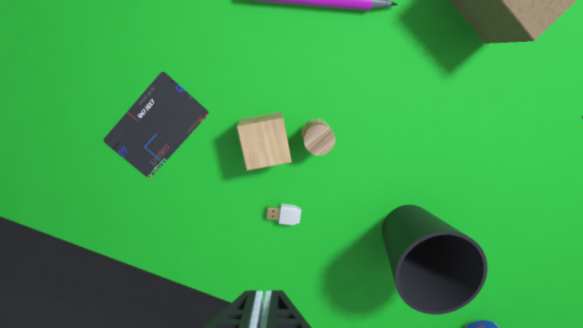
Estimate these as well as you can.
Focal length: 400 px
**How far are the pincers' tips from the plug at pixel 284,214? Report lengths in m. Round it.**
I'd put it at 0.27 metres.

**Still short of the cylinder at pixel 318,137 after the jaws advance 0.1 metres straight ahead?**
Yes

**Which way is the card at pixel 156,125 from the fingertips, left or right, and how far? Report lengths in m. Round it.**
0.12 metres to the left, roughly.

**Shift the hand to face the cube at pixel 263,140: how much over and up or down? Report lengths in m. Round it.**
0.02 metres to the left and 0.01 metres up in the gripper's own frame.

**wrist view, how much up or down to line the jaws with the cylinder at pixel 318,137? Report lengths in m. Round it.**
A correction of 0.01 metres up.

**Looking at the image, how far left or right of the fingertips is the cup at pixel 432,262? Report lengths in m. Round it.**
Approximately 0.13 metres to the right.

